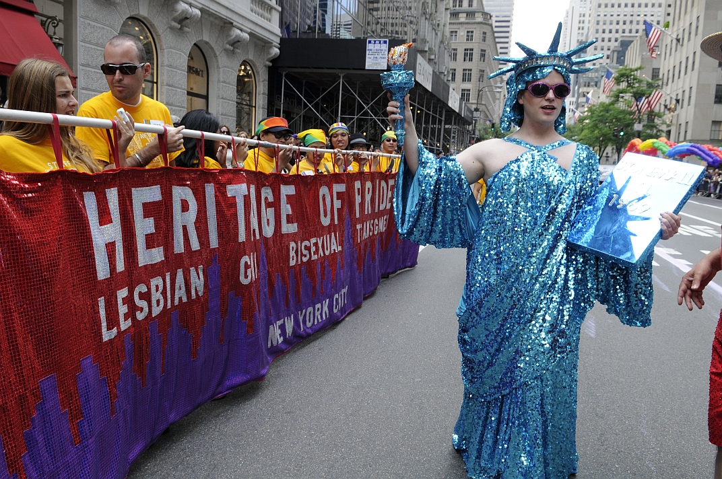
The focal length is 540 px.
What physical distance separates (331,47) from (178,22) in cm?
549

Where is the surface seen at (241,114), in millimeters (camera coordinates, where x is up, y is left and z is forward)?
(3652, 3495, 15836)

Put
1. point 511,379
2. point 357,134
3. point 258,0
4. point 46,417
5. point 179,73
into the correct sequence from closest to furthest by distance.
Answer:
point 46,417 < point 511,379 < point 357,134 < point 179,73 < point 258,0

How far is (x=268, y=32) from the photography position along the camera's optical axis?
1576cm

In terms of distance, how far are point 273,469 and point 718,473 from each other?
1.89 meters

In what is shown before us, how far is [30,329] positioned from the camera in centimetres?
193

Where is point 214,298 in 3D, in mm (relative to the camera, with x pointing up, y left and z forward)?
(-347, 863, 3191)

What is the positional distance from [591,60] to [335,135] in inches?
200

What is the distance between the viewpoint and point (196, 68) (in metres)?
13.6

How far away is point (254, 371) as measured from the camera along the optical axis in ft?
11.8

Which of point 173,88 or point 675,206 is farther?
point 173,88

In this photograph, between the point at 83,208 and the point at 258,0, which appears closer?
the point at 83,208

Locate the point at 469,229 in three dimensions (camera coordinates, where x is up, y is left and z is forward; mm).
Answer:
(48, -534, 2674)

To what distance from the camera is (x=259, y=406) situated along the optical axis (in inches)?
133

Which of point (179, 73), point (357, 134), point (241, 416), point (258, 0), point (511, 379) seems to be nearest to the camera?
point (511, 379)

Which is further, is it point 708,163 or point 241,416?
point 241,416

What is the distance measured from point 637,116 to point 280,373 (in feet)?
182

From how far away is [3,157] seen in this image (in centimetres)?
232

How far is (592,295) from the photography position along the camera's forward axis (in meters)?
2.43

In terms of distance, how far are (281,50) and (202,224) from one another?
15.0 metres

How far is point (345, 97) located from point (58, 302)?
22160 mm

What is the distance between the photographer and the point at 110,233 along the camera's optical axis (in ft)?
7.72

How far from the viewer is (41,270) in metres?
1.98
